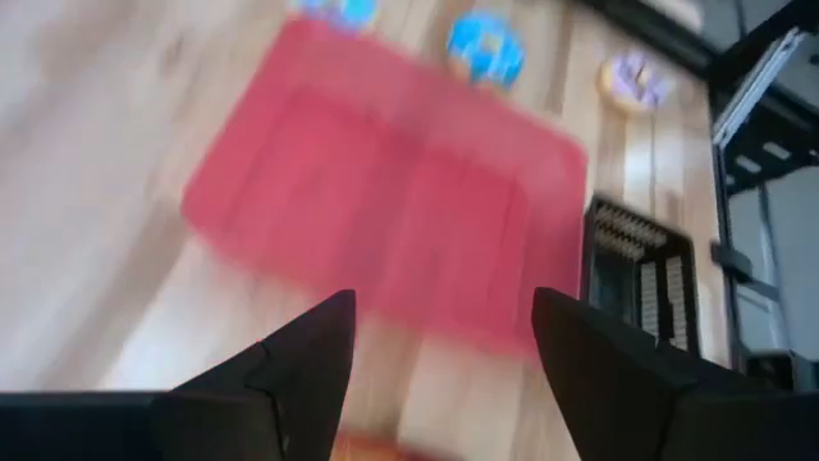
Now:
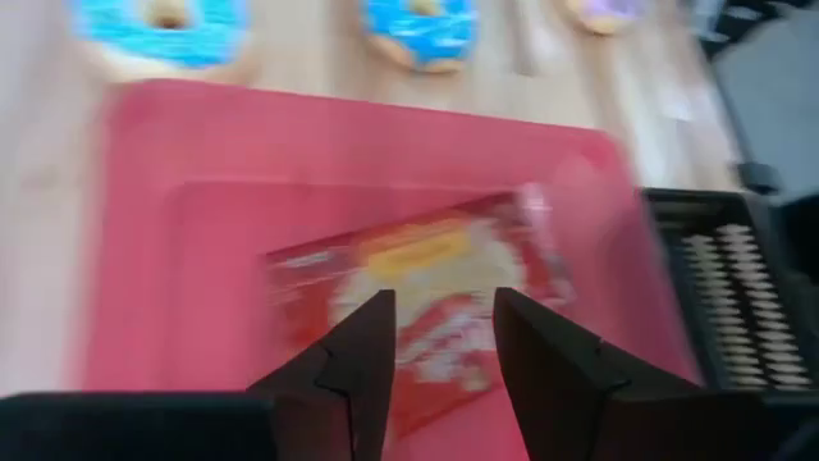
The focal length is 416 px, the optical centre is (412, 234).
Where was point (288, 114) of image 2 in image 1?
[379, 58]
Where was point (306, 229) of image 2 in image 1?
[363, 140]
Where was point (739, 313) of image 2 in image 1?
[660, 326]
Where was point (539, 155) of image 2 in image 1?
[529, 148]
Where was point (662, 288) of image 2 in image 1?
[579, 244]
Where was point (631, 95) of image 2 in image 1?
[635, 162]
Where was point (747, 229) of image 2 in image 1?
[683, 264]
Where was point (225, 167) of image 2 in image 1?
[332, 86]
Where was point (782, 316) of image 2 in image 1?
[688, 331]
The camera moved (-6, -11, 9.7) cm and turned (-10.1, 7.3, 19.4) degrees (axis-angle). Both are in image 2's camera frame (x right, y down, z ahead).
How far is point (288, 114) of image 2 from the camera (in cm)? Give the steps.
Same point in image 1: (379, 58)
Lens distortion: small
Corrected for the turn = (379, 58) rotated by (10.1, -7.3, -19.4) degrees = (242, -8)
Disparity in y = -8 − 114 = -122 px
Pixels from centre = -8 − 234 = -242 px
Depth = (focal length × move down − pixels from centre × move ahead) / disparity = (416 × (-11) − (-242) × 9.7) / (-122) = (-4576 − (-2347.4)) / (-122) = -2228.6 / (-122) = 18.3 cm
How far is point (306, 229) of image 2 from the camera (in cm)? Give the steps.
Same point in image 1: (363, 140)
Lens distortion: small
Corrected for the turn = (363, 140) rotated by (10.1, -7.3, -19.4) degrees = (261, 90)
Disparity in y = 90 − 229 = -139 px
Pixels from centre = 90 − 234 = -144 px
Depth = (focal length × move down − pixels from centre × move ahead) / disparity = (416 × (-11) − (-144) × 9.7) / (-139) = (-4576 − (-1396.8)) / (-139) = -3179.2 / (-139) = 22.9 cm
